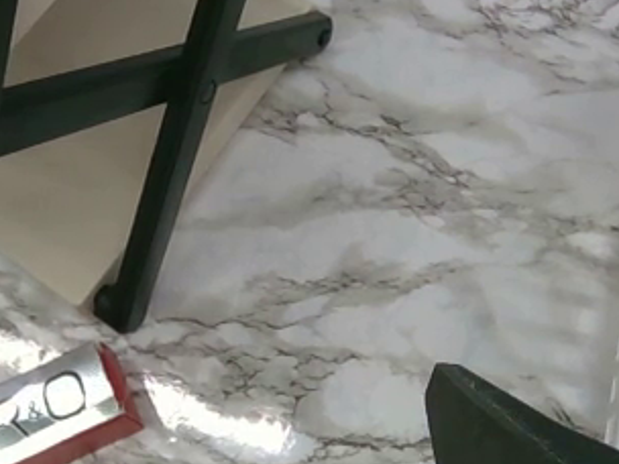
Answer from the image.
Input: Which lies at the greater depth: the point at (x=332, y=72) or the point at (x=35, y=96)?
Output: The point at (x=332, y=72)
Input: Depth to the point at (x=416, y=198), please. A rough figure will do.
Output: ~49 cm
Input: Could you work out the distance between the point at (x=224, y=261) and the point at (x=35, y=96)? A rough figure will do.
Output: ~20 cm
